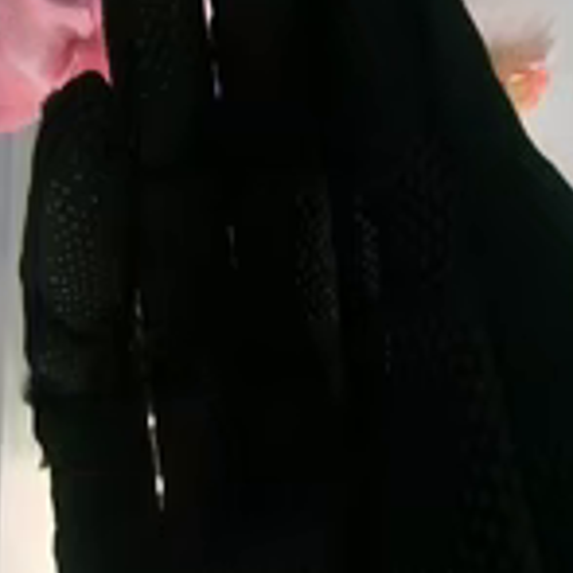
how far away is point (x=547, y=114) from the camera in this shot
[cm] Around 21 cm.
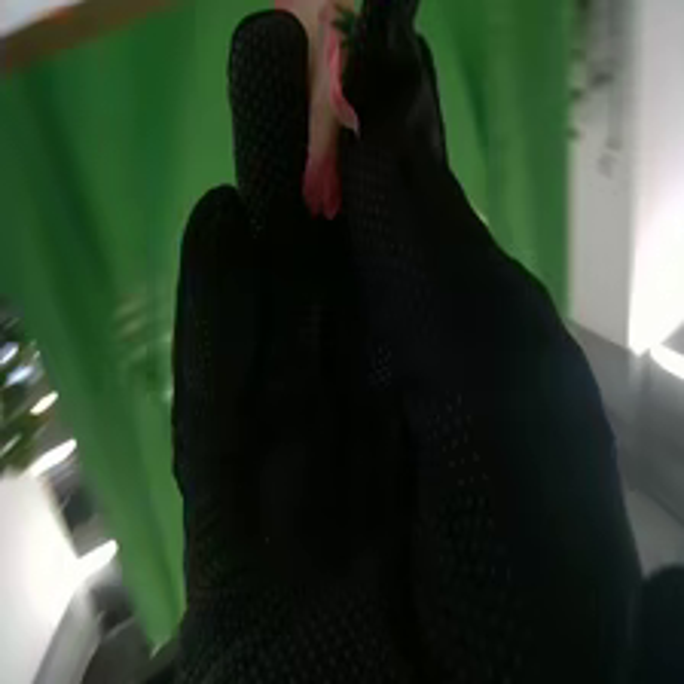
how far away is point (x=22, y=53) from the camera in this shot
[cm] Around 30 cm.
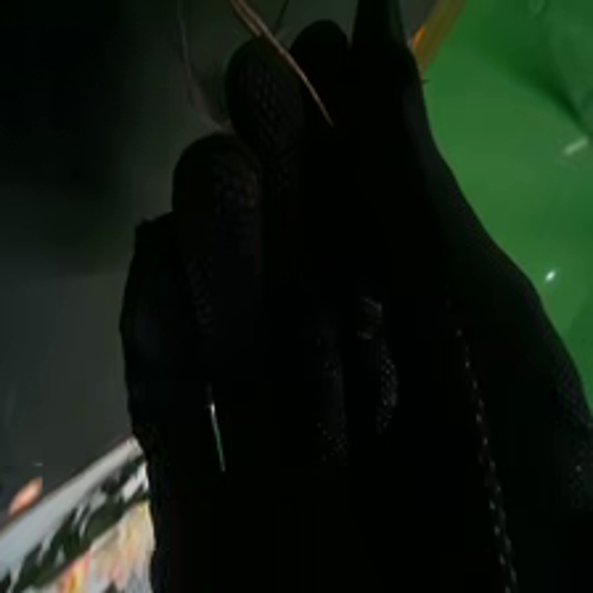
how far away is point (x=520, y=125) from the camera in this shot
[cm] Around 102 cm.
